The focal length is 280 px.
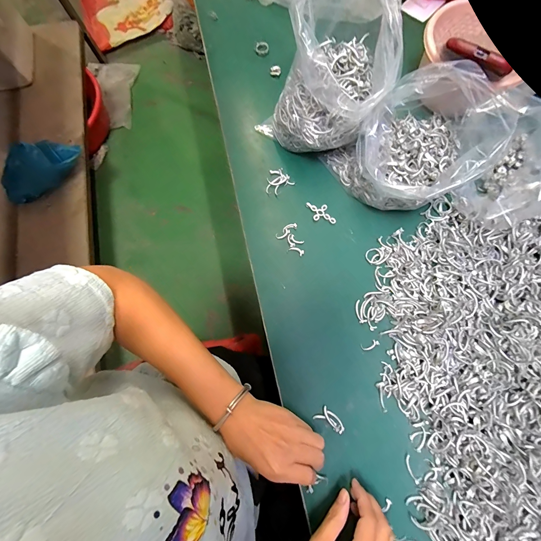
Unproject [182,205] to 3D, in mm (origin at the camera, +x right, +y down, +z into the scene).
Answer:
(-376, -275, 1175)

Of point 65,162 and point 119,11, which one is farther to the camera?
point 119,11

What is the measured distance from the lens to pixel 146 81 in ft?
4.229

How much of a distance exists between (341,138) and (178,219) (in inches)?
36.71

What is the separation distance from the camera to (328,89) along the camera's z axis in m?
0.333

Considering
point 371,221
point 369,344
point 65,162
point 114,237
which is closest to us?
point 369,344

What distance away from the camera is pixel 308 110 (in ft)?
1.169

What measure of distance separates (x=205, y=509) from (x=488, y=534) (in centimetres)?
32.1

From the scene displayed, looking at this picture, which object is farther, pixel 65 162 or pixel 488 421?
pixel 65 162

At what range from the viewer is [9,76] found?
1.004 m

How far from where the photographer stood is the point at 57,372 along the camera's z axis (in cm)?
19.4

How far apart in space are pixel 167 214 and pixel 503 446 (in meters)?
1.196

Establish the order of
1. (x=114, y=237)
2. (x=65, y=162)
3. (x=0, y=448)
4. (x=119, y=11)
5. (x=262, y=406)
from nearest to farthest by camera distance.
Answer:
(x=0, y=448) < (x=262, y=406) < (x=65, y=162) < (x=114, y=237) < (x=119, y=11)

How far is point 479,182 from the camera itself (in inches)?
16.04

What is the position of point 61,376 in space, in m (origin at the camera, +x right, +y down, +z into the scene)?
(-0.150, 0.076, 0.198)

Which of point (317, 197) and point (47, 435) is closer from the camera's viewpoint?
point (47, 435)

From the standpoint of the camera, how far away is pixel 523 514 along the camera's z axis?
0.302 m

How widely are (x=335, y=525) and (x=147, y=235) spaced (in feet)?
3.743

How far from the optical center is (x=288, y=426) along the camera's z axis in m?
0.300

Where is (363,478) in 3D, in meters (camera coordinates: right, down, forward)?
(0.108, 0.242, 0.322)

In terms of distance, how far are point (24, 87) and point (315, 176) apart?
1304 millimetres

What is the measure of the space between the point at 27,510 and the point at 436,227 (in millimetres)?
473

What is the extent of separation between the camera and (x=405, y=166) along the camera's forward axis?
0.337 m
